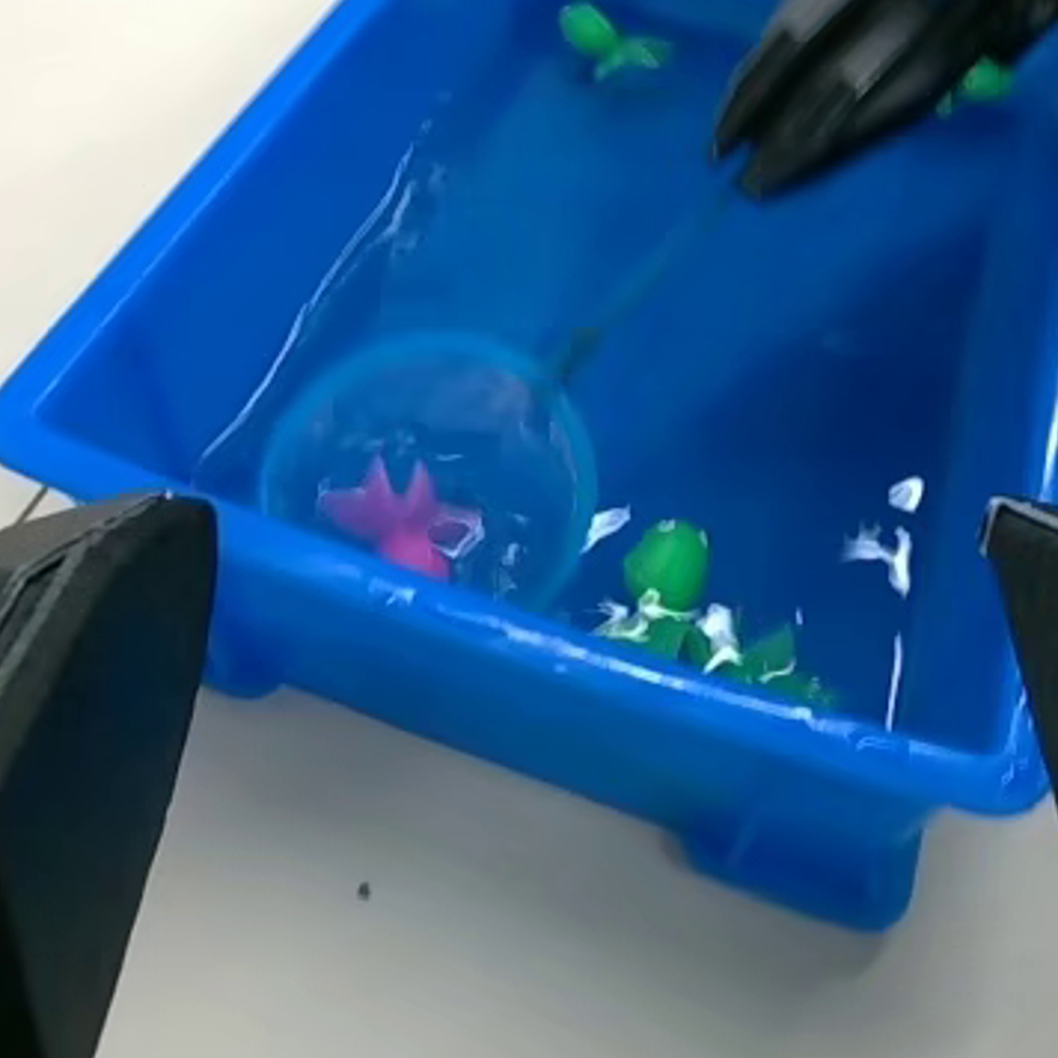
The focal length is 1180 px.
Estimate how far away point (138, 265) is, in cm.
23.7
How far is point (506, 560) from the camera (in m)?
0.27
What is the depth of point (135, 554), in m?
0.08
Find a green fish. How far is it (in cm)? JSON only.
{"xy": [586, 25], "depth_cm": 37.6}
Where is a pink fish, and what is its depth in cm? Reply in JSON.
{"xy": [414, 530], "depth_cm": 26.9}
